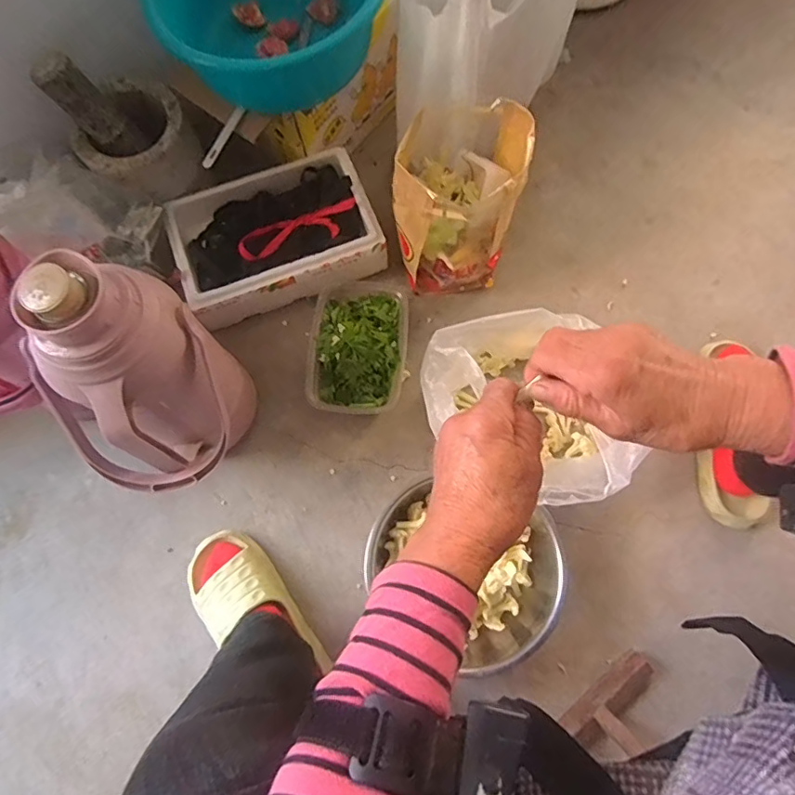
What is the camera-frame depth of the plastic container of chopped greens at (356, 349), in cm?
81.4
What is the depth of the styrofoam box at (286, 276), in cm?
84.1
